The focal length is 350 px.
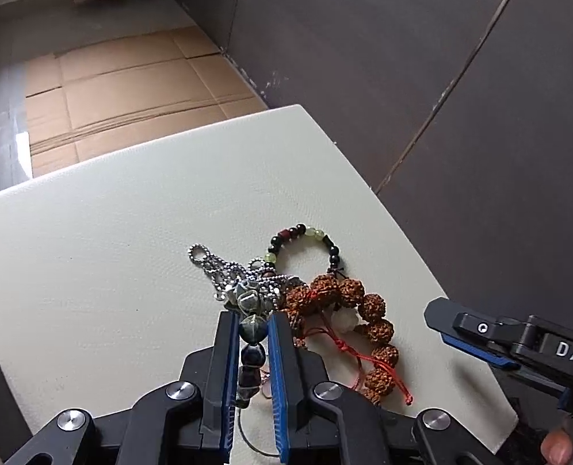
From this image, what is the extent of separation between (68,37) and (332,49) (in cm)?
99.4

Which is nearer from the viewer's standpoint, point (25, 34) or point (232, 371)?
point (232, 371)

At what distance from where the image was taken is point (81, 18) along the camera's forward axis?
106.5 cm

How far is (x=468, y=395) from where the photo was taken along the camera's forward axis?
0.221 meters

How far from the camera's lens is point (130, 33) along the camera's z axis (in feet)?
3.493

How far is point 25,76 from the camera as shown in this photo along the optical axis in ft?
2.731

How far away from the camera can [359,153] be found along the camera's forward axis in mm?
768

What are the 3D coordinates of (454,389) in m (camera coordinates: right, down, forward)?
(0.126, 0.114, 0.221)

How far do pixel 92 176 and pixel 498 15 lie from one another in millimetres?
577

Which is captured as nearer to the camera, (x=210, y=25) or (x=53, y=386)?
(x=53, y=386)

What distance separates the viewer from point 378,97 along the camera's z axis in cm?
66.3

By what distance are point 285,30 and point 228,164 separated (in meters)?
0.705

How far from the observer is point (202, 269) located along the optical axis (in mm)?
225

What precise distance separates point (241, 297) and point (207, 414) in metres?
0.061

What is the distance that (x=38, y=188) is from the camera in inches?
8.54

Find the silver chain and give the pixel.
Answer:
[224,271]

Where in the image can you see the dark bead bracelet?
[252,331]

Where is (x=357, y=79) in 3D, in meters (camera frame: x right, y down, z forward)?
(0.155, -0.321, 0.687)

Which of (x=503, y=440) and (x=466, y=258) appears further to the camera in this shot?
(x=466, y=258)
